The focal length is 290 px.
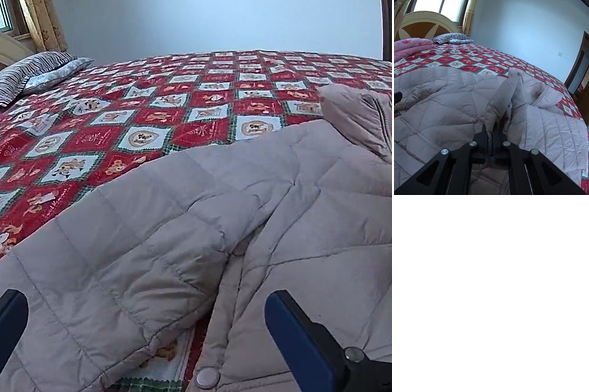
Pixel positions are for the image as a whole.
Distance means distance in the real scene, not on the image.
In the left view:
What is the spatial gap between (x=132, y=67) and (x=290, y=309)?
122.2 centimetres

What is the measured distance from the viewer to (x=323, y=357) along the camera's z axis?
68mm

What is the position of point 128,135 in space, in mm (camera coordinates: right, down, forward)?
(-117, -108, 488)

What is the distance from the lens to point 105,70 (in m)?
1.17

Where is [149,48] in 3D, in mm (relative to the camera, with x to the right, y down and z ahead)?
(-327, -1186, 2053)

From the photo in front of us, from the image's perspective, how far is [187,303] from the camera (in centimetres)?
19.1

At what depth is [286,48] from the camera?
1.92 m

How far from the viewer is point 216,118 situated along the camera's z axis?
50.6cm

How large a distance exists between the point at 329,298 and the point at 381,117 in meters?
0.27

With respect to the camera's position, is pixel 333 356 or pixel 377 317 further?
pixel 377 317

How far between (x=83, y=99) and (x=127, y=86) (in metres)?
0.14

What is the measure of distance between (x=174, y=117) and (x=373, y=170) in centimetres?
37.5

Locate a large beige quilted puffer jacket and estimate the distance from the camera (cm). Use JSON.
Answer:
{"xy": [328, 242], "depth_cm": 18.9}

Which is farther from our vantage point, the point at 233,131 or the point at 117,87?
the point at 117,87

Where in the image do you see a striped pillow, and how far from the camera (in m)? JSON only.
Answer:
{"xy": [21, 78], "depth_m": 1.005}

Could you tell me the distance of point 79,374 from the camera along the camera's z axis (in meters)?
0.15

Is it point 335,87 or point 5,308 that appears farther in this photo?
point 335,87

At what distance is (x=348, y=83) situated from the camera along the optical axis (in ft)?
2.25

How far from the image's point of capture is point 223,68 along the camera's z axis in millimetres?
894

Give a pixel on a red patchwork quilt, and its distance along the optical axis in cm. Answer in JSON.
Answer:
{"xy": [96, 140], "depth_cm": 47.9}
